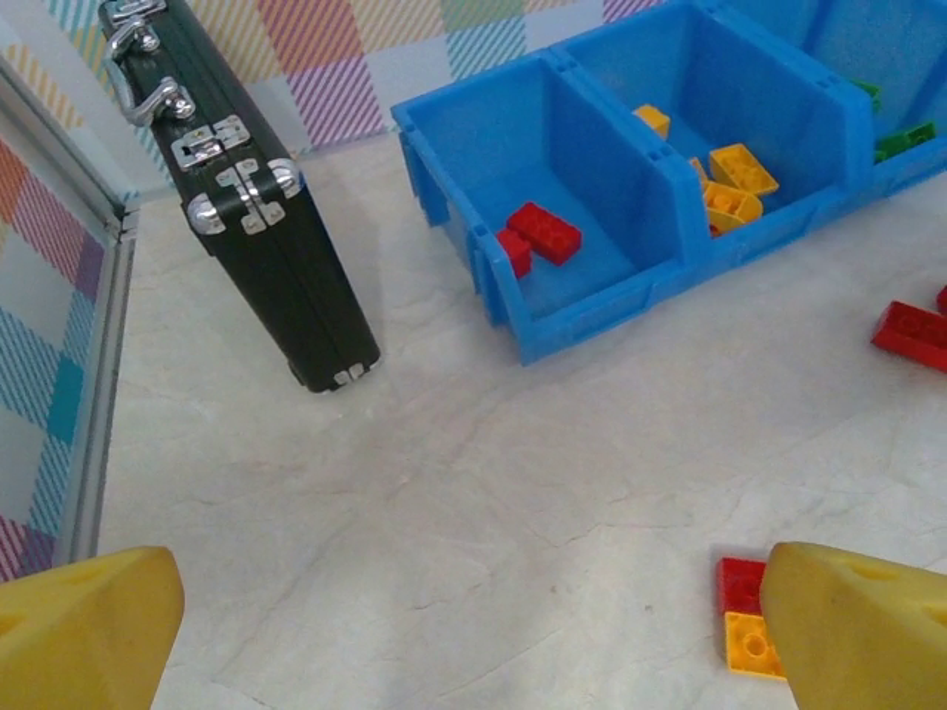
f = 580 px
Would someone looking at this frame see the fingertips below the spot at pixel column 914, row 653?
No.
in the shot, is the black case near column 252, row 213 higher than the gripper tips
Yes.
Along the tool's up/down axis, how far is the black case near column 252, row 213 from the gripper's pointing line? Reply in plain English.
Aligning the fingers with the black case, as seen in the wrist camera, takes a vertical move of 0.005 m up.
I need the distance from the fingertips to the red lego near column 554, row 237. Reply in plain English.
Distance from the claw tips to the red lego near column 554, row 237 is estimated at 0.448 m.
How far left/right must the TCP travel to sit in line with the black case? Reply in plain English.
For the fingers to line up with the black case, the hand should shift 0.114 m to the left.
